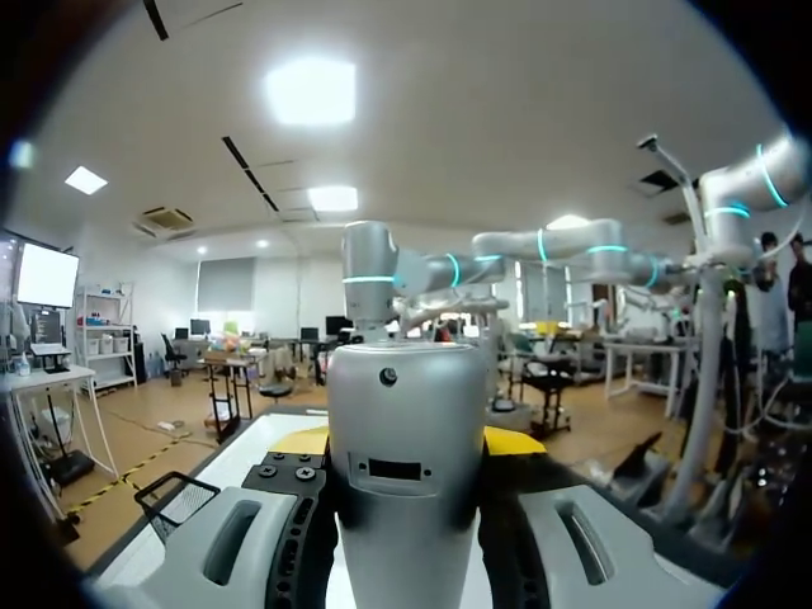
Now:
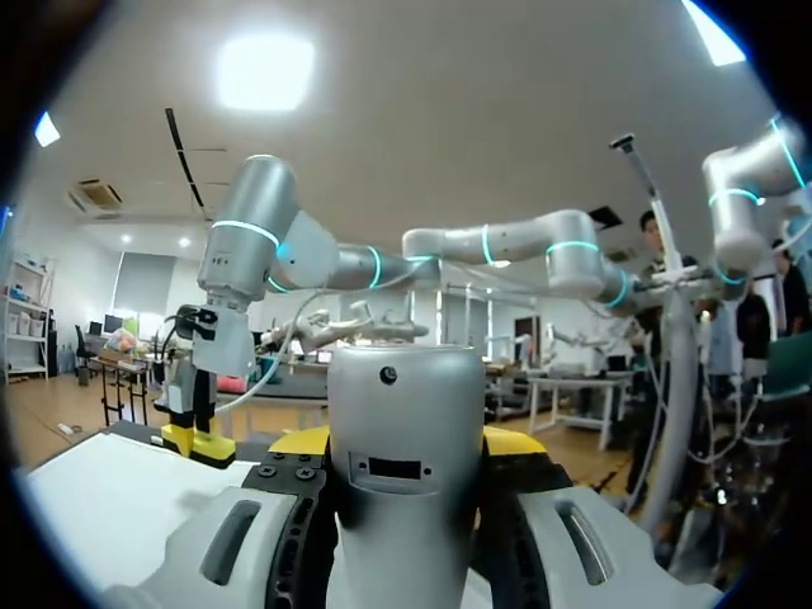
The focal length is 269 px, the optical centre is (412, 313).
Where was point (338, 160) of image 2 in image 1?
[404, 155]
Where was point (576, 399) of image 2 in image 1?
[648, 364]
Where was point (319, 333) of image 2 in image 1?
[415, 314]
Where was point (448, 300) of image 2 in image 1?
[526, 269]
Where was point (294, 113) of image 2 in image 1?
[353, 123]
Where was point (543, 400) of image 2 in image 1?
[619, 365]
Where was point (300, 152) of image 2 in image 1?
[366, 155]
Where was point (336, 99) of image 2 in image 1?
[390, 105]
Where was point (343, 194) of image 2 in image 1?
[414, 183]
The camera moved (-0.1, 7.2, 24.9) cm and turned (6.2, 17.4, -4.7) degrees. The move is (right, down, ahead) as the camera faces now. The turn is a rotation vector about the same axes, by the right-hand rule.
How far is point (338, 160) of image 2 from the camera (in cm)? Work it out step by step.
Match in image 1: (404, 155)
Lens distortion: too large to triangulate
Estimated depth ≈ 210.0 cm
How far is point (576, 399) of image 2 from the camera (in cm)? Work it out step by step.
Match in image 1: (648, 364)
Lens distortion: too large to triangulate
Estimated depth ≈ 306.6 cm
